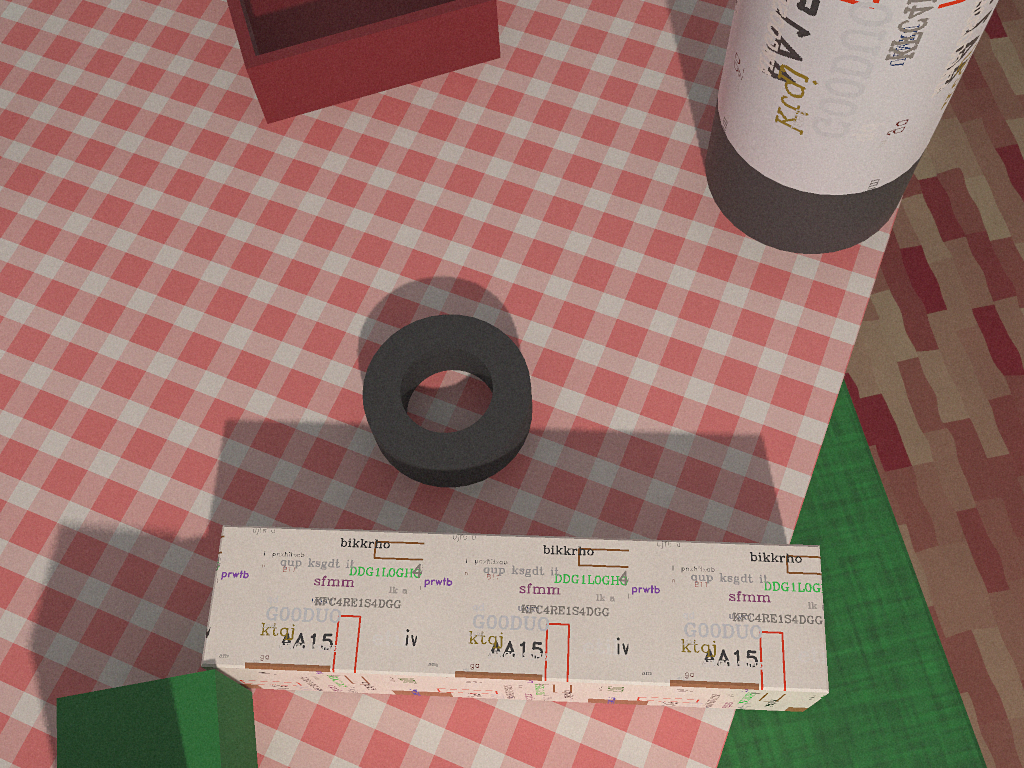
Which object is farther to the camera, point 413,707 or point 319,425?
point 319,425

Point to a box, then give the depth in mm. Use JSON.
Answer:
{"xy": [520, 617], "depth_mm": 334}

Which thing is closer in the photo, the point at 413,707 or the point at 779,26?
the point at 779,26

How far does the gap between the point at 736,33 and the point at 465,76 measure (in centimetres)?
13.7

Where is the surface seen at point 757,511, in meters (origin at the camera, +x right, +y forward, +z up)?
(0.084, 0.385, -0.043)

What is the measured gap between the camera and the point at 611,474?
393 mm

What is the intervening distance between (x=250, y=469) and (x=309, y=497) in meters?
0.024

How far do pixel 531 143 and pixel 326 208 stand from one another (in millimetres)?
85

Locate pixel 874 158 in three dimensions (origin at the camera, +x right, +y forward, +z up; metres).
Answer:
(0.119, 0.370, 0.074)

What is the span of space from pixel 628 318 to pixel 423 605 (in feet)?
0.458

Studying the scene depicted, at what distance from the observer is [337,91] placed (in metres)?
0.456

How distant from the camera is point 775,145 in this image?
14.79 inches

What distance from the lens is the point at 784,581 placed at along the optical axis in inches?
13.17

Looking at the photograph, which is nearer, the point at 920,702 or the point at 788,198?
the point at 920,702

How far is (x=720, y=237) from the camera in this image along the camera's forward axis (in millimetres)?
429

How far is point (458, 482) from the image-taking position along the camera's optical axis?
0.389m

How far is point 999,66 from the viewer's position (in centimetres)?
151.8

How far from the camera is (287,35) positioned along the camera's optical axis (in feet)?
1.556
